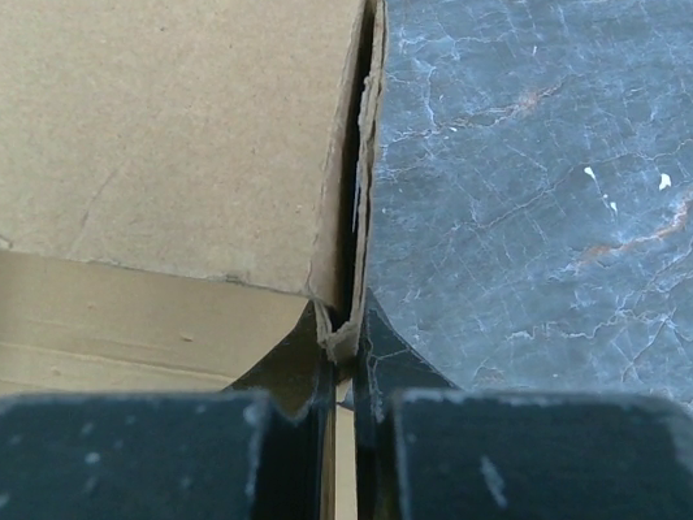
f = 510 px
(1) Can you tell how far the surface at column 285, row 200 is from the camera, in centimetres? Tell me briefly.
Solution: The surface at column 285, row 200 sits 8.7 centimetres from the camera.
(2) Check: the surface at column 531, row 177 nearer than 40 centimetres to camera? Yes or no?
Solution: yes
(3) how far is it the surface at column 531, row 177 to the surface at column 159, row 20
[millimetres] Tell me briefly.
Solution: Straight-line distance, the surface at column 531, row 177 to the surface at column 159, row 20: 246 millimetres.
